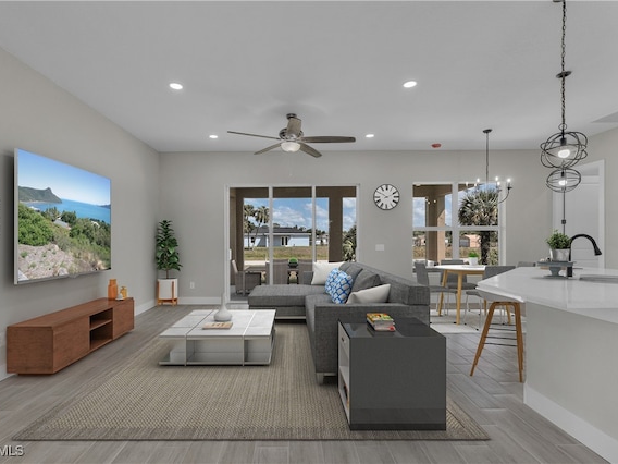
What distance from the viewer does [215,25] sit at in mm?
2723

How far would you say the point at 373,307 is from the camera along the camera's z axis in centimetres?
291

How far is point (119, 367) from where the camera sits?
329 cm

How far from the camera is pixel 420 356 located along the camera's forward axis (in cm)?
225

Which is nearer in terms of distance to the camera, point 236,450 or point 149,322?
point 236,450

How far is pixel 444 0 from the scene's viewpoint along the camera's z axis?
251cm

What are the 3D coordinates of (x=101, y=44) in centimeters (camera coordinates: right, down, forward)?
(-170, -154, 294)

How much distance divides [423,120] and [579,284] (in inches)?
131

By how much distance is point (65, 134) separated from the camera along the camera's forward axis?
387 cm

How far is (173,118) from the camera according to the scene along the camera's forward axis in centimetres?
477

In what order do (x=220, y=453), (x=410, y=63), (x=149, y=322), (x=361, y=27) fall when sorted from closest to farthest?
1. (x=220, y=453)
2. (x=361, y=27)
3. (x=410, y=63)
4. (x=149, y=322)

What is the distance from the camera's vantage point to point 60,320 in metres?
3.20

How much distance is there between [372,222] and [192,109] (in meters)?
3.73

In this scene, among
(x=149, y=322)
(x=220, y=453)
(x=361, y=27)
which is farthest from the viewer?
(x=149, y=322)

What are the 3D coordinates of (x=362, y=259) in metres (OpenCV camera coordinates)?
(0.99, 0.51, 6.74)

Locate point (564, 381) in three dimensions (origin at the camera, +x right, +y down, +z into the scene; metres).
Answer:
(1.57, 0.92, 2.31)

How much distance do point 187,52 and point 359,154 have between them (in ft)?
13.7

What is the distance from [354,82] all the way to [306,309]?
2676 millimetres

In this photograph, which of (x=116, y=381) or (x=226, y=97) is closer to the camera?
(x=116, y=381)

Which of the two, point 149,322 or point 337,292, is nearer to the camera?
point 337,292

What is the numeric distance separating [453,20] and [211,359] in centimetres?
348

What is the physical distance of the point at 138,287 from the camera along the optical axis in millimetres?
5656

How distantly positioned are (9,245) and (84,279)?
1.18 meters
